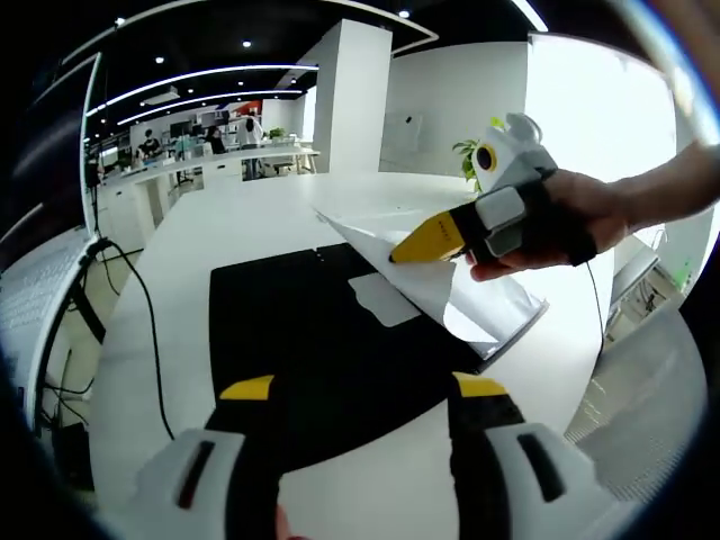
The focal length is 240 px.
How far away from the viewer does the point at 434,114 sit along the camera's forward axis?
8.468ft

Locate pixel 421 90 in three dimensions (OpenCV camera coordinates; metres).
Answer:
(0.830, -2.567, 2.614)

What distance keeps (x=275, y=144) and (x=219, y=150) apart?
3.505ft

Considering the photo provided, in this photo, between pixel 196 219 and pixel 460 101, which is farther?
pixel 460 101

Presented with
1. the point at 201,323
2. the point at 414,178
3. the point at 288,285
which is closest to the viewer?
the point at 201,323

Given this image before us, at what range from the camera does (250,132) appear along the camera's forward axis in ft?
11.615

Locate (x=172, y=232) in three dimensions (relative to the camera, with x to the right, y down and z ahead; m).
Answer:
(-0.477, -0.094, 0.448)

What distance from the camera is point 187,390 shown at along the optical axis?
0.530 ft

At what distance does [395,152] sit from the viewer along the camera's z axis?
3335 millimetres

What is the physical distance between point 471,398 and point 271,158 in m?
4.457

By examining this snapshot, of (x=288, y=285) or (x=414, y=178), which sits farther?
(x=414, y=178)

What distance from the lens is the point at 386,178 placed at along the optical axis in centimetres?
105.2

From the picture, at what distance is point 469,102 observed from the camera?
2149 mm

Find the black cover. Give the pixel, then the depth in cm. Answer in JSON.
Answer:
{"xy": [314, 326], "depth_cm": 26.1}

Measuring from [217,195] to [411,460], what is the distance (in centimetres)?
91.6

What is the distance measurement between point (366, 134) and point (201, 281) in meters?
2.973

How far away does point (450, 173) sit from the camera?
2700 millimetres

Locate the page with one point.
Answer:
(371, 236)

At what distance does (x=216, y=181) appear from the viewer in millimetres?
1830
